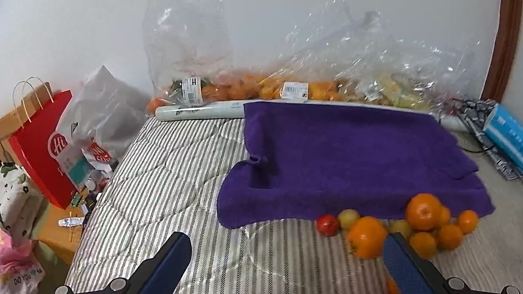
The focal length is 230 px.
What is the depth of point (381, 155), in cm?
34.7
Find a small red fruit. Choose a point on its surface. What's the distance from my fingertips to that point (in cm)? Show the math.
Where the fingertips would meet: pixel (286, 228), depth: about 13.1 cm
Small red fruit: pixel (326, 224), depth: about 24.3 cm
Ahead = object depth - fingertip depth = 24.3 - 13.1 = 11.2 cm
Right of the fingertips: about 4.2 cm
Down from the fingertips: about 2.5 cm
Distance = sqrt(ahead^2 + right^2 + down^2) = sqrt(11.2^2 + 4.2^2 + 2.5^2) = 12.2 cm
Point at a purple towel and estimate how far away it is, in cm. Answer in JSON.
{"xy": [318, 160], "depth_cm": 33.5}
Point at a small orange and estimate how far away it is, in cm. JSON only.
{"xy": [366, 236], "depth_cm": 21.0}
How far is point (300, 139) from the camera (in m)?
0.370
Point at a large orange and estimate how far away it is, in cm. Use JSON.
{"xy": [424, 210], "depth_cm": 21.7}
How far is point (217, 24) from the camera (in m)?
0.330
